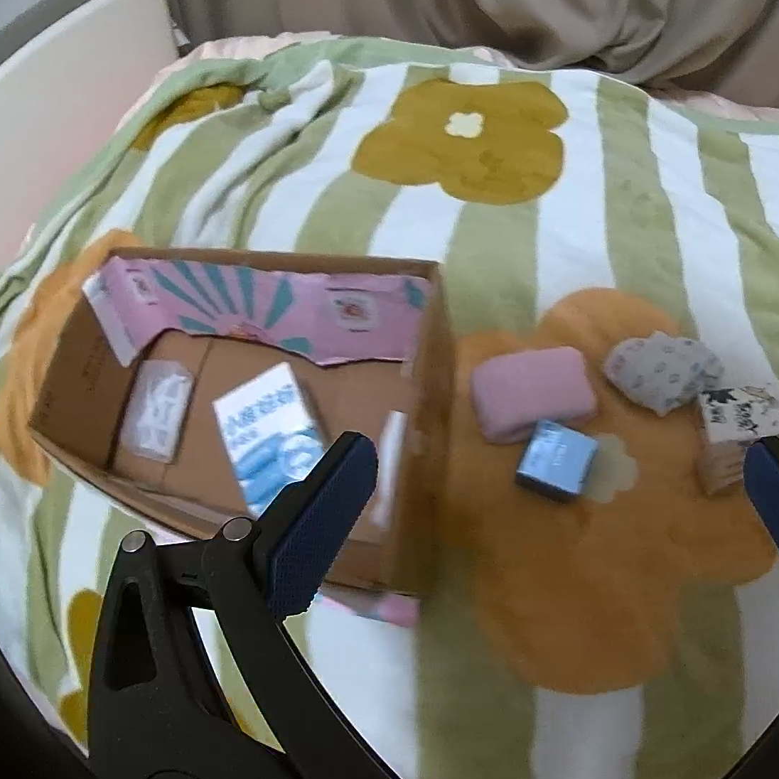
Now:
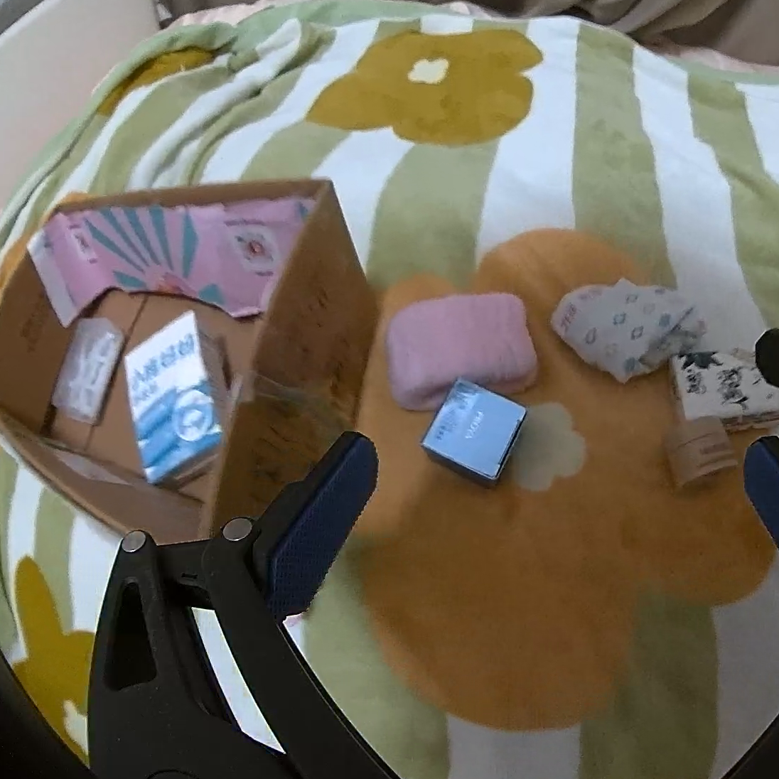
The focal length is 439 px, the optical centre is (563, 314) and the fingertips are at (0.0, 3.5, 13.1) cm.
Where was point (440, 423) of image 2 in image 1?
[532, 454]
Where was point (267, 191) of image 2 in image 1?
[376, 267]
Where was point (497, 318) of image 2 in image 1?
[563, 368]
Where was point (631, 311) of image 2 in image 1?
[669, 361]
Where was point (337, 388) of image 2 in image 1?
[443, 431]
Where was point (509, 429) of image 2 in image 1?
[586, 457]
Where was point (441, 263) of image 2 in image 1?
[508, 320]
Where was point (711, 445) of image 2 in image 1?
[732, 462]
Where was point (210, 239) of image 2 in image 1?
[308, 301]
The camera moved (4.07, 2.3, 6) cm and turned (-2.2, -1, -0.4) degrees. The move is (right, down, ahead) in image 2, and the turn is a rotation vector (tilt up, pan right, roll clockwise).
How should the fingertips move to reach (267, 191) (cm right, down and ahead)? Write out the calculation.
Match in image 1: (376, 267)
Lens distortion: too large to triangulate
Depth ~ 17.0 cm
Right of the camera ~ -14.2 cm
Down from the camera ~ -5.9 cm
From the fingertips = (right, down, depth) - fingertips = (-14.2, -5.9, 17.0) - (0.0, 3.5, 13.1) = (-14.2, -9.4, 3.9) cm
Is that point where the fingertips would close? no
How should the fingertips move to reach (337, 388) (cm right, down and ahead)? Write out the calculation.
Match in image 1: (443, 431)
Lens distortion: too large to triangulate
Depth ~ 18.9 cm
Right of the camera ~ -10.9 cm
Down from the camera ~ 3.6 cm
From the fingertips = (right, down, depth) - fingertips = (-10.9, 3.6, 18.9) - (0.0, 3.5, 13.1) = (-10.9, 0.1, 5.8) cm
Is that point where the fingertips would close? no
